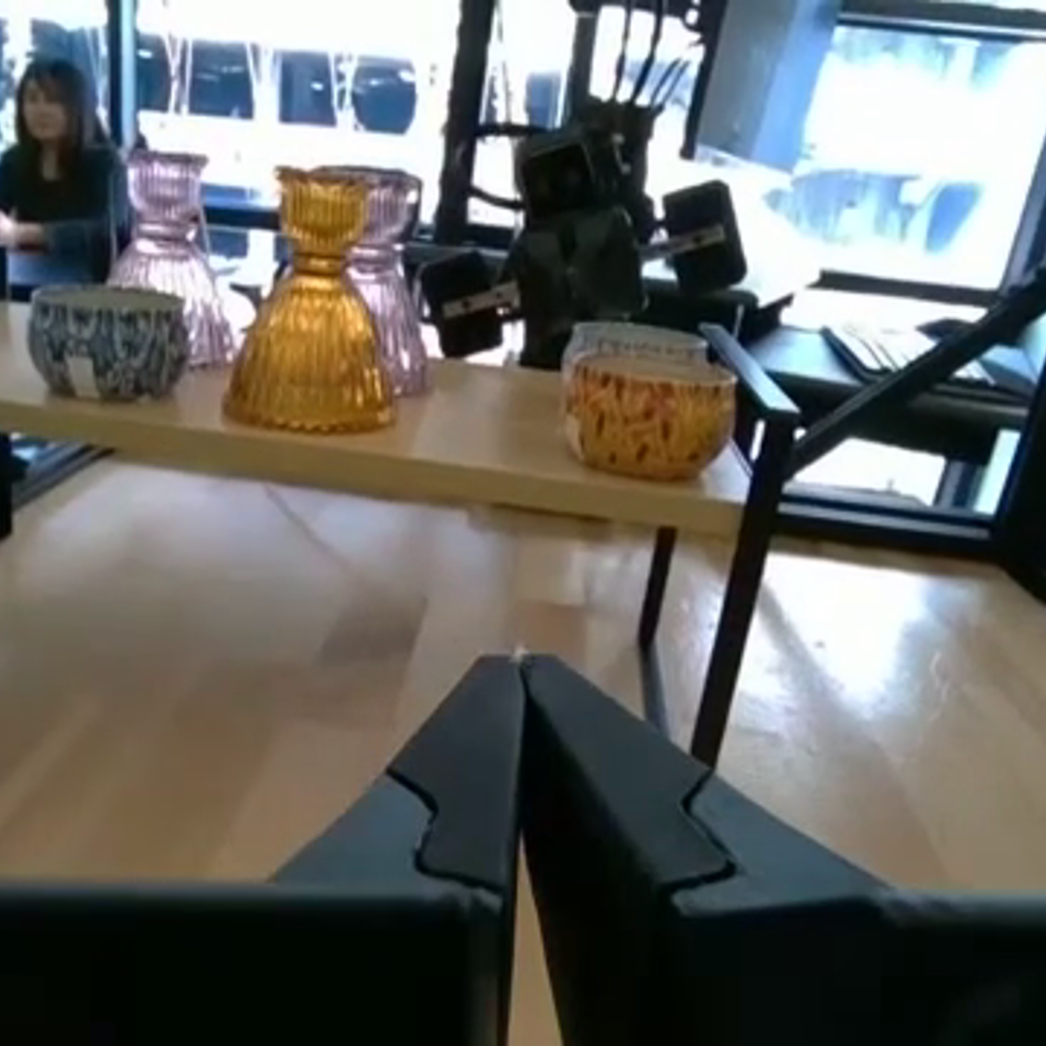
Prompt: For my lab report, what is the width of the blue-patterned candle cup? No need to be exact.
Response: 6 centimetres

